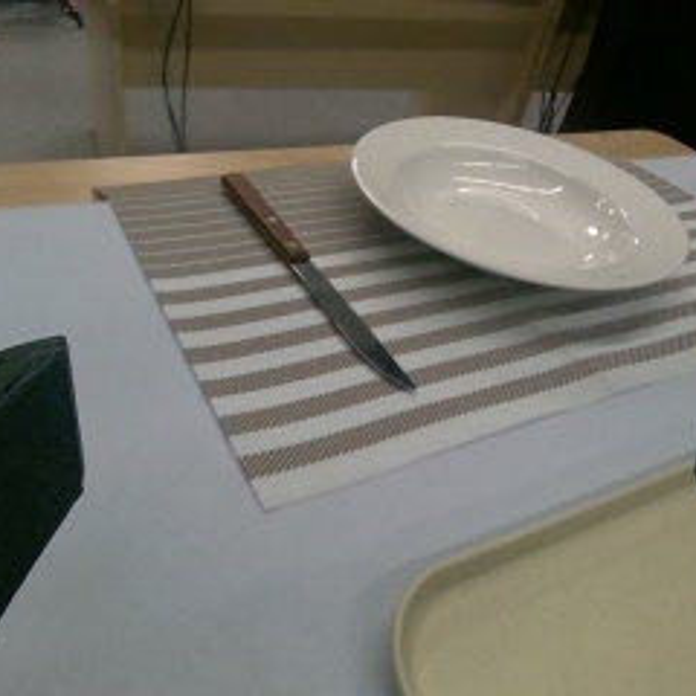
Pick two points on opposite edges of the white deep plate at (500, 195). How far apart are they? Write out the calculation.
Physical size ≈ 20.5 cm
Opposite edges: (356, 155), (686, 254)
Size in pixels = √((686 − 356)² + (254 − 155)²) = 345 px
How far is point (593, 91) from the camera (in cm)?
148.3
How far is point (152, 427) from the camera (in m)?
0.26
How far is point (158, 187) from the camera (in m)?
0.41
